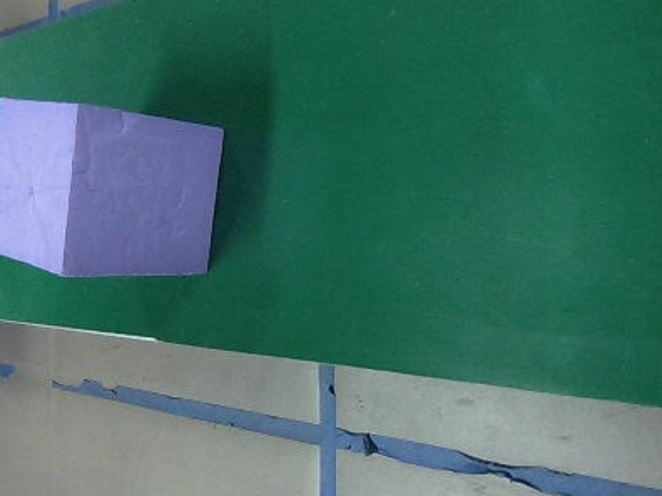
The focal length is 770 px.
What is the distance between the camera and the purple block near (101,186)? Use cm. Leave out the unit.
27.8
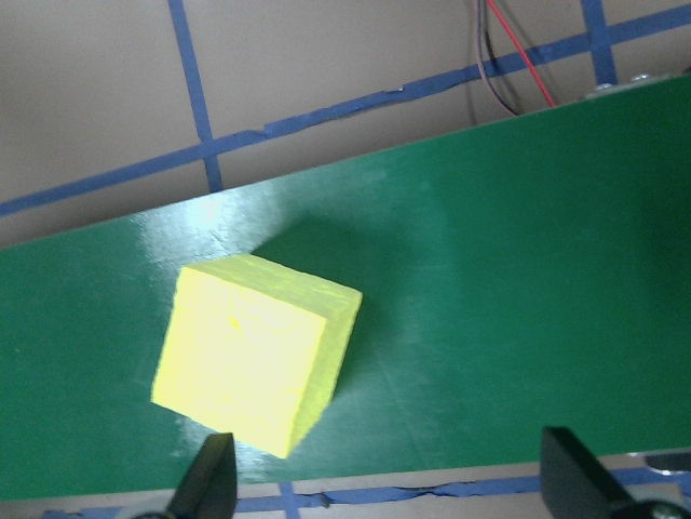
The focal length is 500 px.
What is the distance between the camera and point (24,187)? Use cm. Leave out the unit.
36.9
